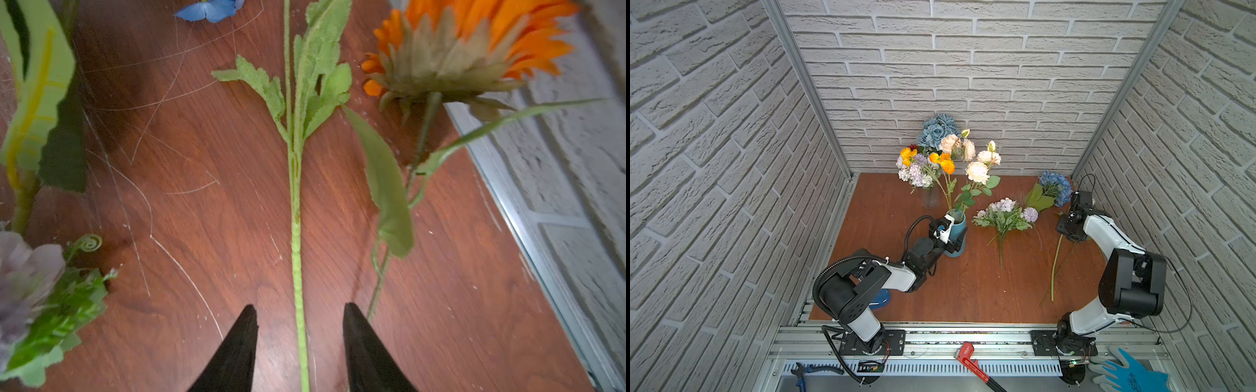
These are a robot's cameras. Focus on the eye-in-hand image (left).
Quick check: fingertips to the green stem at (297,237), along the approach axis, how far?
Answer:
0.080 m more.
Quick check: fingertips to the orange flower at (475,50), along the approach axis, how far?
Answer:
0.067 m more.
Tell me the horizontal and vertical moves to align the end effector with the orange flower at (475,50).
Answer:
It needs 0.086 m to the right and 0.098 m up.
